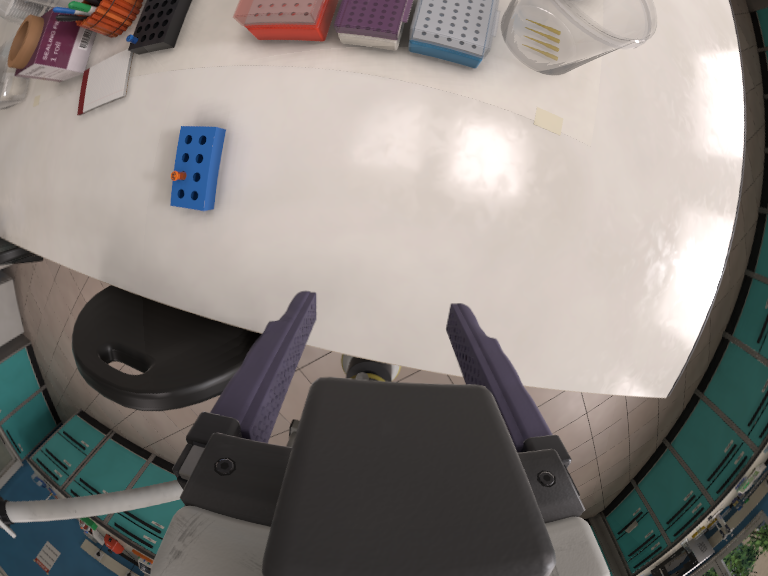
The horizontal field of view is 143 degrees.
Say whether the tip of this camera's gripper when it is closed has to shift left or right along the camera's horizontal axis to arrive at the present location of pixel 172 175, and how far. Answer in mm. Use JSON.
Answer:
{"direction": "left", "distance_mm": 263}

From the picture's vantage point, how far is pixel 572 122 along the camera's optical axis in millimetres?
306

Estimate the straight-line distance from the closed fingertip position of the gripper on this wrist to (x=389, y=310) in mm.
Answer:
228

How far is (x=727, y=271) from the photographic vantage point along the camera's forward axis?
120.3 cm

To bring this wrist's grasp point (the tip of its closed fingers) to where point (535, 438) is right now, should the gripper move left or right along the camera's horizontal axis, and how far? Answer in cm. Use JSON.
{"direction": "right", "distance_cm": 4.4}

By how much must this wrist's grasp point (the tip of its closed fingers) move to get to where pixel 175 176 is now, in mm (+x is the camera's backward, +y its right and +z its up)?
(-135, -258, 151)

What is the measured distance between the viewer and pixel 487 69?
0.962 feet

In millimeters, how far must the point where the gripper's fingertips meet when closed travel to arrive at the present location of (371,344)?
253

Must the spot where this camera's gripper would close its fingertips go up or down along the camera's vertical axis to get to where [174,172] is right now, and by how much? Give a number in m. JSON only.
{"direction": "up", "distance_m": 0.156}

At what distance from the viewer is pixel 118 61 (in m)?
0.27

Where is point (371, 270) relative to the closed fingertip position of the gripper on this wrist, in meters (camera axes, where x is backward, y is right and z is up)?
(-0.211, -0.015, 0.035)

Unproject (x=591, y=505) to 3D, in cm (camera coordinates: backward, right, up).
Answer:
(-195.1, 199.5, -209.2)

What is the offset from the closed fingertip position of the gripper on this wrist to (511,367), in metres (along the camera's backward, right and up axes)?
(0.059, 0.050, -0.018)

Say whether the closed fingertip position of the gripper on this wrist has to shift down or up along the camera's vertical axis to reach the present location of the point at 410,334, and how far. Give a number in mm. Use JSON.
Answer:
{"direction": "down", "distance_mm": 49}

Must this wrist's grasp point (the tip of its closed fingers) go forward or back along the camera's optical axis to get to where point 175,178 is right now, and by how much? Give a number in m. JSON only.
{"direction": "forward", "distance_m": 0.136}

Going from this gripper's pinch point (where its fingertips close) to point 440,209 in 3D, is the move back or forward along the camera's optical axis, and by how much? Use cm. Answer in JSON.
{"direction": "forward", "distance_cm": 18.5}

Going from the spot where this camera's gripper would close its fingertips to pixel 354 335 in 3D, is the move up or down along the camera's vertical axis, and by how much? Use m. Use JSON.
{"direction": "down", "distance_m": 0.051}
